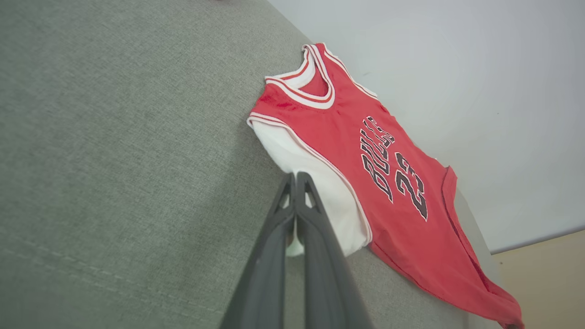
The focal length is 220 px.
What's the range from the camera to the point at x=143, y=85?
15.2 cm

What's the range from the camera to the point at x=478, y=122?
68.5 cm

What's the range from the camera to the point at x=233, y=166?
16.9 cm

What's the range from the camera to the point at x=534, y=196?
87.1 cm

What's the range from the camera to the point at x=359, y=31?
55.9 cm

